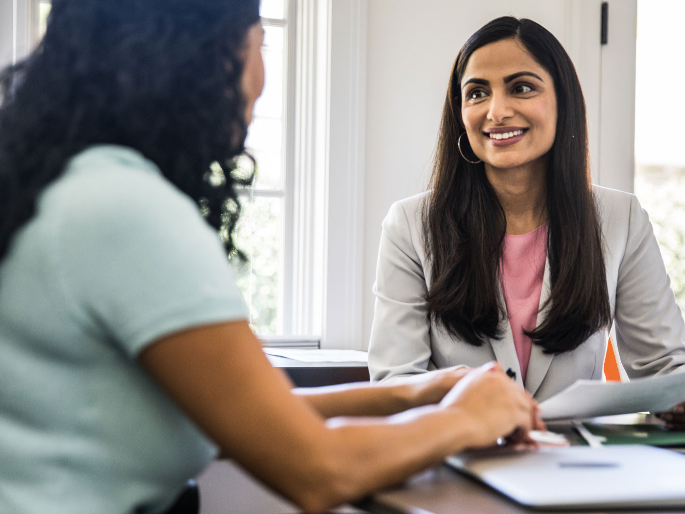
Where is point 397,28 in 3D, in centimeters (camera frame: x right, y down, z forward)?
(18, -75, 250)

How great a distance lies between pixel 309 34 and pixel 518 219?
48.9 inches

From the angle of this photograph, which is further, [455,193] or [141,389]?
[455,193]

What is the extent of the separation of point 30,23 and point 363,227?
1.18 meters

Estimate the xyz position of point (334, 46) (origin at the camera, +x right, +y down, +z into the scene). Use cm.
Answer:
(-2, -67, 243)

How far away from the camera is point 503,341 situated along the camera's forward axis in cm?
143

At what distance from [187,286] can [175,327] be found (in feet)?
0.11

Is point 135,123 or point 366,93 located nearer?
point 135,123

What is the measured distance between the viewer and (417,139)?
251 centimetres

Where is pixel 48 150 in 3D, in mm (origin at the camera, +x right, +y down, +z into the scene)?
(-256, -93, 684)

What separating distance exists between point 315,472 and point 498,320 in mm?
892

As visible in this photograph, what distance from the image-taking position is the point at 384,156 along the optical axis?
98.4 inches

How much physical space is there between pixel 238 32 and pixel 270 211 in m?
1.86

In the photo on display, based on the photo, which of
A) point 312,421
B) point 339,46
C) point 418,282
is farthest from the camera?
point 339,46

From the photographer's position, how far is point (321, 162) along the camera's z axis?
2486 mm

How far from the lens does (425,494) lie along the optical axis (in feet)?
2.29

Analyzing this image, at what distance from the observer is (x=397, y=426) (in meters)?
0.66

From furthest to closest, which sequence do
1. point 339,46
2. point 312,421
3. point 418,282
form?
point 339,46, point 418,282, point 312,421

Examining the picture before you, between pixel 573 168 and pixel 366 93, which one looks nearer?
pixel 573 168

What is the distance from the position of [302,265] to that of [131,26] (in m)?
1.84

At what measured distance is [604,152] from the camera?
8.80ft

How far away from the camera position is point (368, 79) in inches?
97.7

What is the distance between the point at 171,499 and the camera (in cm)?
72
